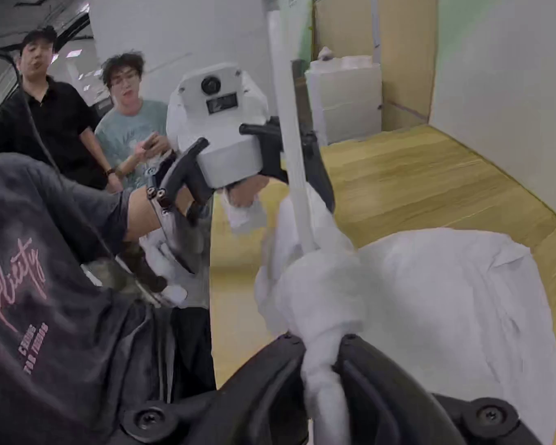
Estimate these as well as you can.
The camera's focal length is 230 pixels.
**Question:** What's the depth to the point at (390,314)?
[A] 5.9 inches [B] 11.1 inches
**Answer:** B

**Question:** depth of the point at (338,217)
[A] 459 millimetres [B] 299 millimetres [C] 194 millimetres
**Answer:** A

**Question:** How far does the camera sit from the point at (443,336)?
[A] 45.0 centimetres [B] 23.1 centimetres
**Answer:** B

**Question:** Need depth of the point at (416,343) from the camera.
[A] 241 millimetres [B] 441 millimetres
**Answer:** A

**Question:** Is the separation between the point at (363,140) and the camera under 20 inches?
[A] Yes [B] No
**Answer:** B

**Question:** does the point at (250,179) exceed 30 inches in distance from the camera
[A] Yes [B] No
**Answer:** B

